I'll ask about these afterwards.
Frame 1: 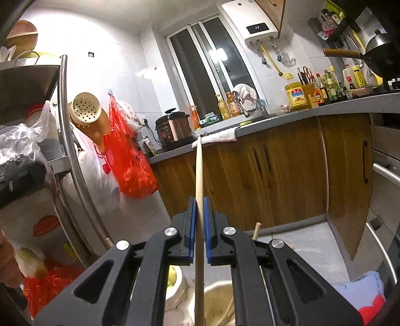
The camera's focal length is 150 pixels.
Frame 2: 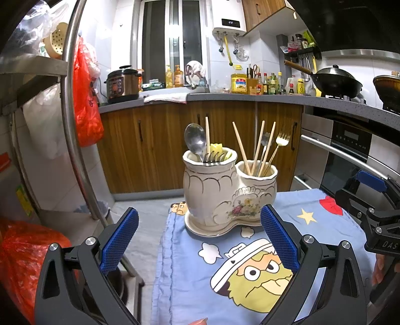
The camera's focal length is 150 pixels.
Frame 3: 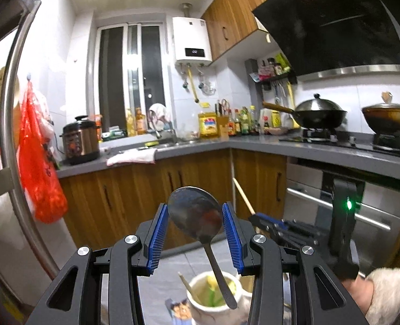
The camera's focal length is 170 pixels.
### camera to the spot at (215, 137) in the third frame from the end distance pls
0.885 metres.

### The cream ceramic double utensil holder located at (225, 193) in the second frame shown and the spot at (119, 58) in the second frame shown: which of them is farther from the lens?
The spot at (119, 58) in the second frame shown.

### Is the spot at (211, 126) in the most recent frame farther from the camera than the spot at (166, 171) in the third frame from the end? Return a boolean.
True

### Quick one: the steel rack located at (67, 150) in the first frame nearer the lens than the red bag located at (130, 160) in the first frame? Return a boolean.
True

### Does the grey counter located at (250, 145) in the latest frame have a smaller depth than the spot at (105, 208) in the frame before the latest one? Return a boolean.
False

